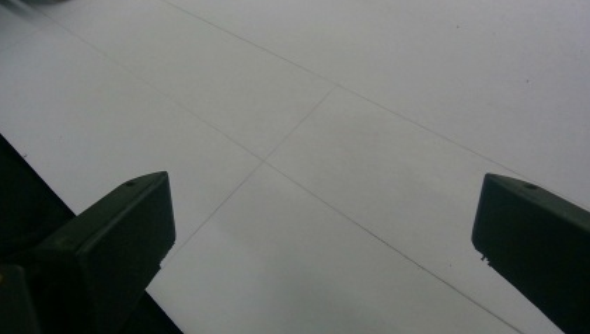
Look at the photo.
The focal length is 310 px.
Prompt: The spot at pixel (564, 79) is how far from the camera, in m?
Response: 0.240

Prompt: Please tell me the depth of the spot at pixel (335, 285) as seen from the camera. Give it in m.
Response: 0.174

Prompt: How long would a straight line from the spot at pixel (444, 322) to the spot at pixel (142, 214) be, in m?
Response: 0.162

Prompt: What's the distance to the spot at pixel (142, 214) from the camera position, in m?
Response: 0.073

